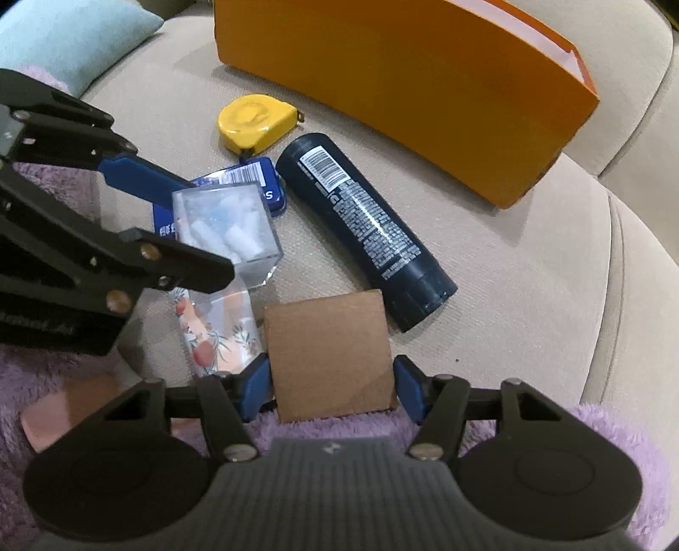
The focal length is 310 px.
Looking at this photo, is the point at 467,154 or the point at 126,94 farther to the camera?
the point at 126,94

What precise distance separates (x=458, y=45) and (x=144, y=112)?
276 millimetres

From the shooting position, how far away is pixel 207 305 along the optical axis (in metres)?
0.138

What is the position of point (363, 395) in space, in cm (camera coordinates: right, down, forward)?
(1.0, 4.6, 11.9)

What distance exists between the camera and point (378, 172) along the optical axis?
21.6 centimetres

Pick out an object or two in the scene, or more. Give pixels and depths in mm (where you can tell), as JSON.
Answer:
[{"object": "purple fluffy blanket", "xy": [594, 424]}, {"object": "brown cardboard box", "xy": [329, 352], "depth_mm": 123}]

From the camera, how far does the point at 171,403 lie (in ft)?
0.251

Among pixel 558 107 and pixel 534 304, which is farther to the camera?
pixel 534 304

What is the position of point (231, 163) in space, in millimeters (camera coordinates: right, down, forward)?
(-79, -88, 212)

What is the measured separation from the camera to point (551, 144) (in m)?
0.148

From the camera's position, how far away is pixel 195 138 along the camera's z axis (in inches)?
8.61

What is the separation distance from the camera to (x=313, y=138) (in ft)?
0.575

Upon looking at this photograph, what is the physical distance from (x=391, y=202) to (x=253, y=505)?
0.198m

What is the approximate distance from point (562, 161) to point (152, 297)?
399 millimetres

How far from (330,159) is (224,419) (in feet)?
0.496

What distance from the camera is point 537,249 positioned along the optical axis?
0.209m

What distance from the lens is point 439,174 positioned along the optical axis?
0.222 m

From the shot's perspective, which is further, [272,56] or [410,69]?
[272,56]
